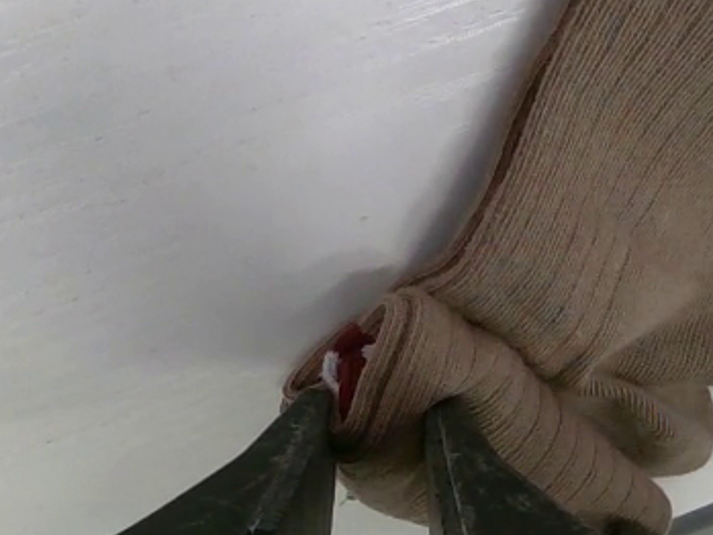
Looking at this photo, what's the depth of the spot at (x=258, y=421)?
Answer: The spot at (x=258, y=421) lies at roughly 6 in from the camera.
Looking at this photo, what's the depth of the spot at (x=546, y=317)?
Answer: The spot at (x=546, y=317) lies at roughly 6 in from the camera.
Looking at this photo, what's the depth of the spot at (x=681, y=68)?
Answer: The spot at (x=681, y=68) lies at roughly 5 in from the camera.
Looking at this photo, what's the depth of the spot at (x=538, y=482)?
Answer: The spot at (x=538, y=482) lies at roughly 6 in from the camera.
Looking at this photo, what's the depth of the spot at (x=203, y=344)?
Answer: The spot at (x=203, y=344) lies at roughly 6 in from the camera.
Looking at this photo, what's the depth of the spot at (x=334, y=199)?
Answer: The spot at (x=334, y=199) lies at roughly 5 in from the camera.
